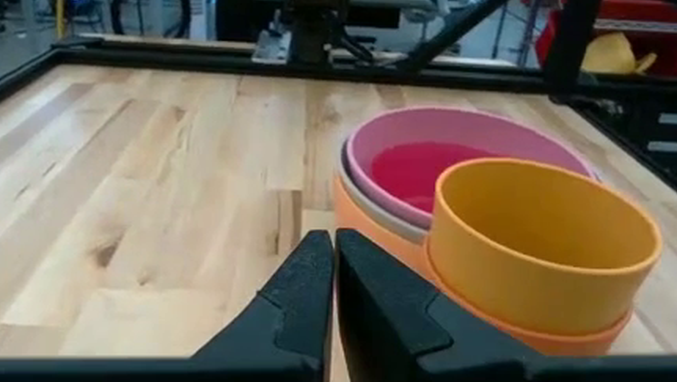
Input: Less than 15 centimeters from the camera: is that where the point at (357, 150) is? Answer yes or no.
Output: No.
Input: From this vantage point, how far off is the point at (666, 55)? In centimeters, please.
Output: 231.4 centimeters.
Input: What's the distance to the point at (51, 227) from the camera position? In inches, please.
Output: 14.4 inches.
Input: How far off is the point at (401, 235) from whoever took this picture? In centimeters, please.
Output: 27.9 centimeters.
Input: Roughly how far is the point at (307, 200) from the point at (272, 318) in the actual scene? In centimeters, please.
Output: 37.4 centimeters.
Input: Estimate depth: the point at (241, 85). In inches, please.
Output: 26.7 inches.
